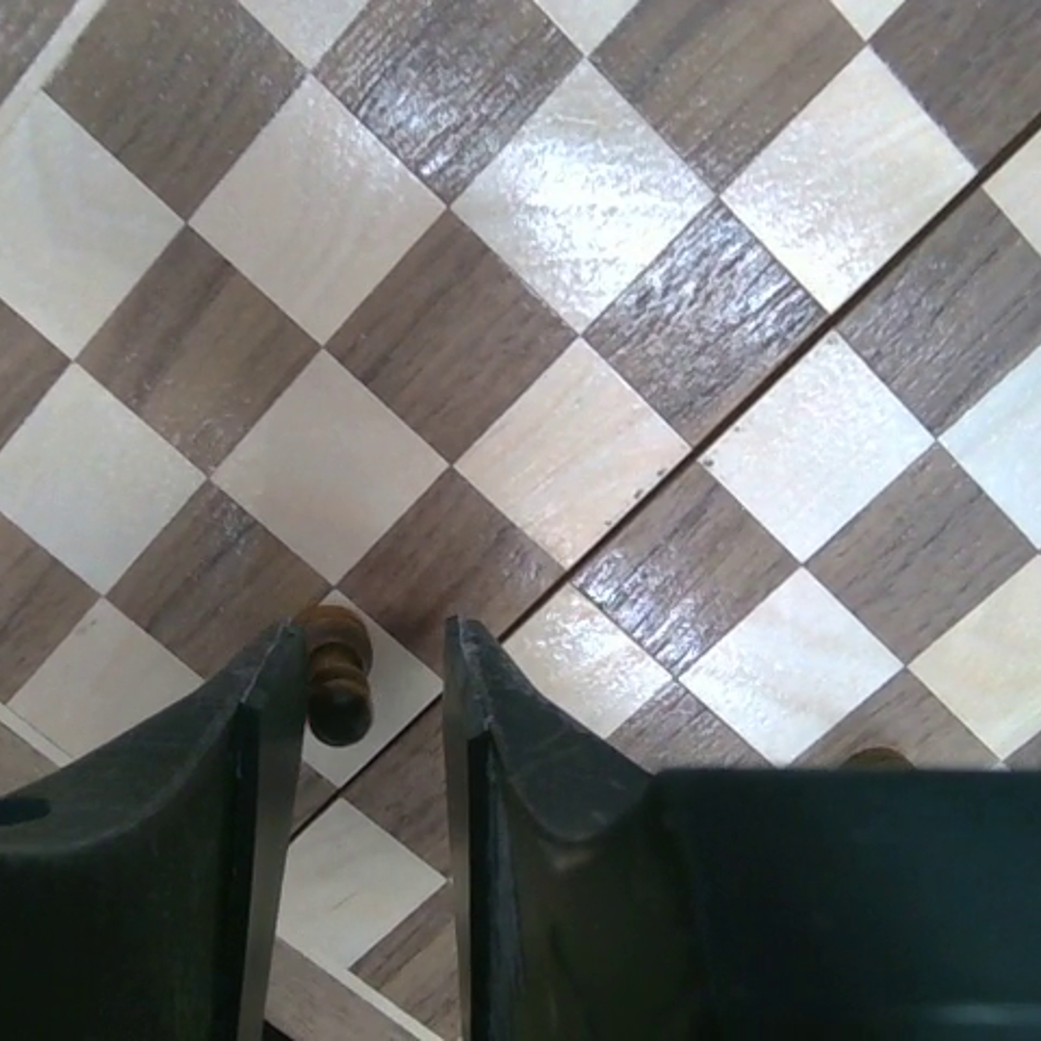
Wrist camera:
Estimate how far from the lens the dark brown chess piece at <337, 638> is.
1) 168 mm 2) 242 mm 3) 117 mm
1

